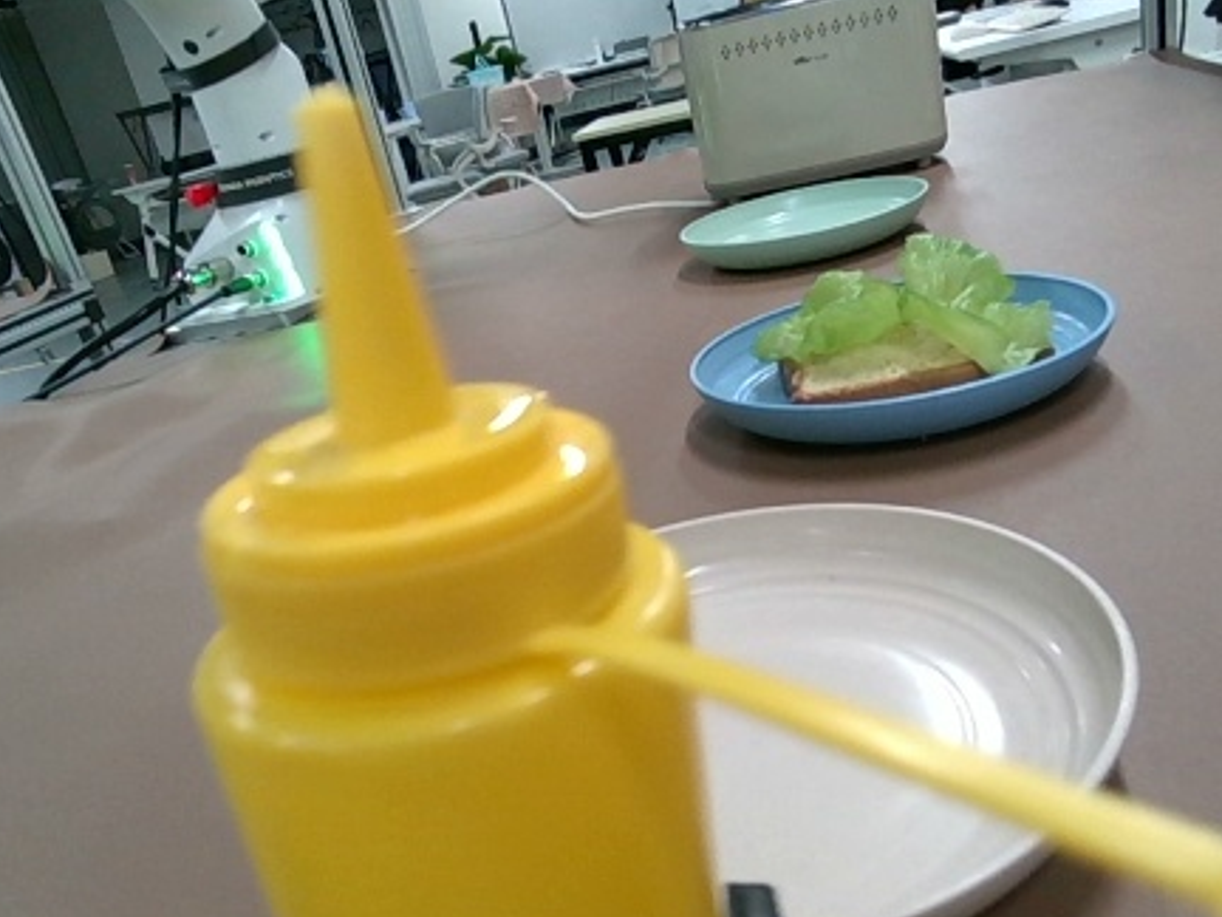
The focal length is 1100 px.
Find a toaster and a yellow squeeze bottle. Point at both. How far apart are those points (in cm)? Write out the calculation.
Toaster: at (813, 86), depth ≈ 106.5 cm
Yellow squeeze bottle: at (468, 808), depth ≈ 8.7 cm
Difference in the image plane ≈ 50.3 cm
Depth difference = 106.5 − 8.7 = 97.8 cm
Total distance = √(difference in the image plane² + depth difference²) = √(50.3² + 97.8²) = 110.0 cm
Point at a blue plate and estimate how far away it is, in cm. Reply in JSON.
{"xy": [994, 397], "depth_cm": 44.0}
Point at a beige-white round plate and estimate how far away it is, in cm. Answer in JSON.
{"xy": [932, 618], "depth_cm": 32.6}
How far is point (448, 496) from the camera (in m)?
0.085
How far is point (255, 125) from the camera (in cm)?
107.3
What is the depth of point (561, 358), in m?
0.712
